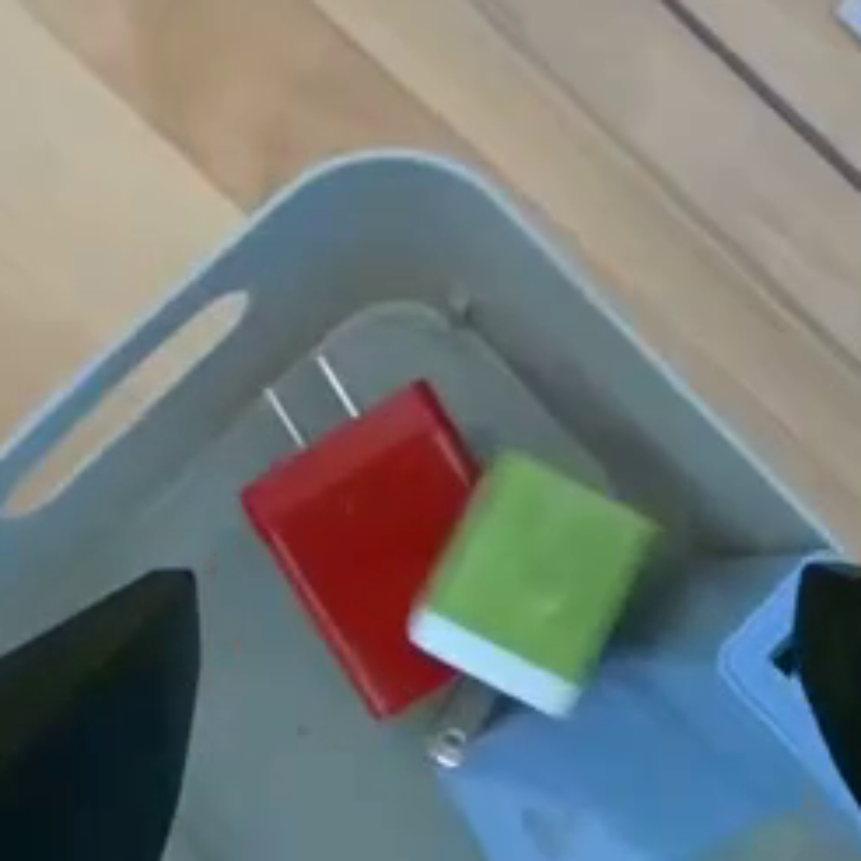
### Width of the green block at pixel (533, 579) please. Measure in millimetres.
31 mm

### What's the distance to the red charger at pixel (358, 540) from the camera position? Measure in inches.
9.0 in

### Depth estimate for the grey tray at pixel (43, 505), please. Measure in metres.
0.209 m

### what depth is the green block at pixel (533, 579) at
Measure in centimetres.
19.5 cm

